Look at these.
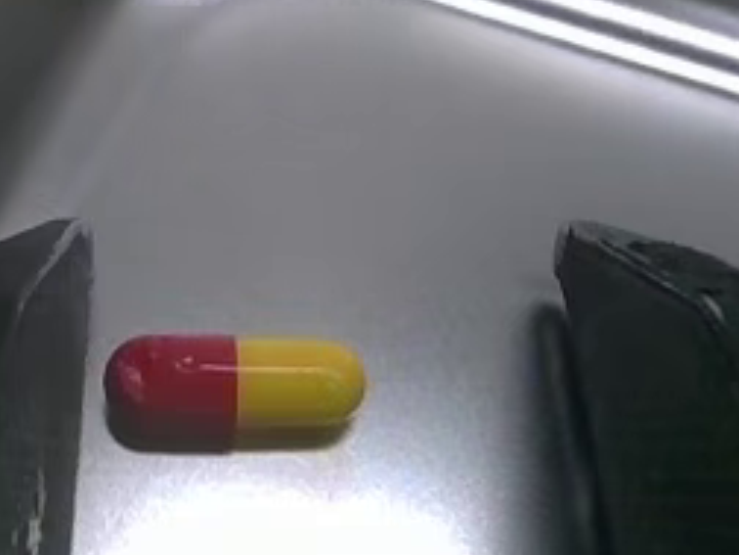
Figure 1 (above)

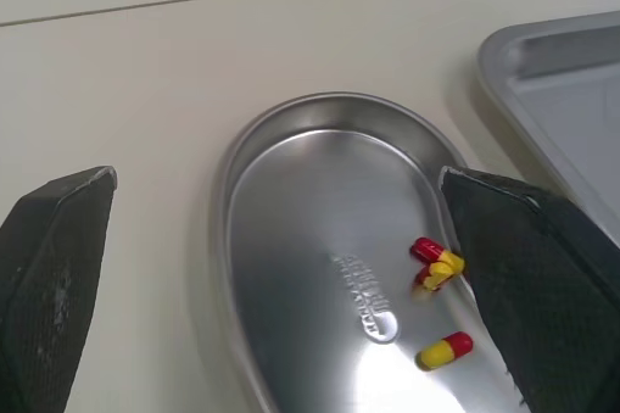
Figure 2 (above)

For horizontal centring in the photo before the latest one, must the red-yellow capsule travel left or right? right
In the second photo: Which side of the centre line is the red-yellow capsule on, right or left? right
